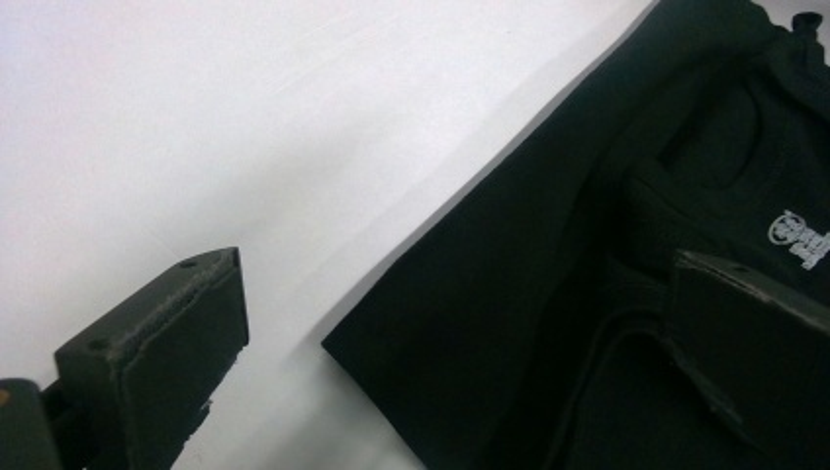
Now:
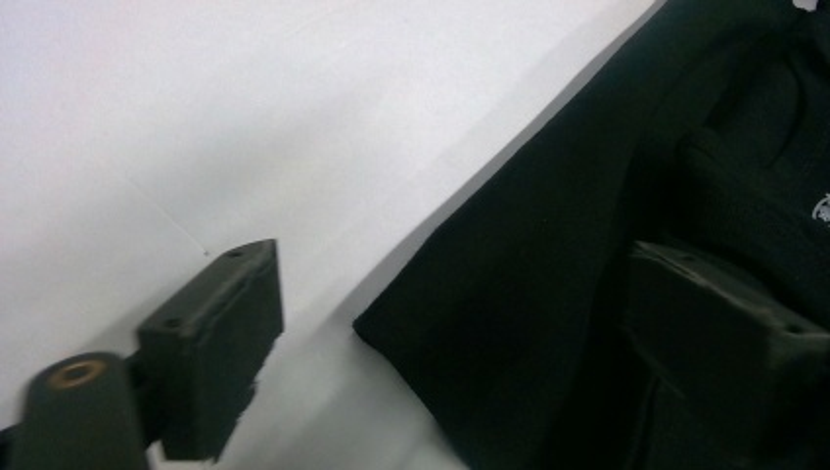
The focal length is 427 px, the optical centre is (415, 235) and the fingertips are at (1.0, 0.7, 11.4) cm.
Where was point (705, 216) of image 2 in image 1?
[640, 242]
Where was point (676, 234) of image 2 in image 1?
[616, 257]
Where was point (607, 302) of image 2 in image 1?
[552, 324]
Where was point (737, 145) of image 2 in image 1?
[692, 169]
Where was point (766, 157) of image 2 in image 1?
[723, 179]
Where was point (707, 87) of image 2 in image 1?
[667, 114]
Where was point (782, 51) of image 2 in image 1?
[741, 77]
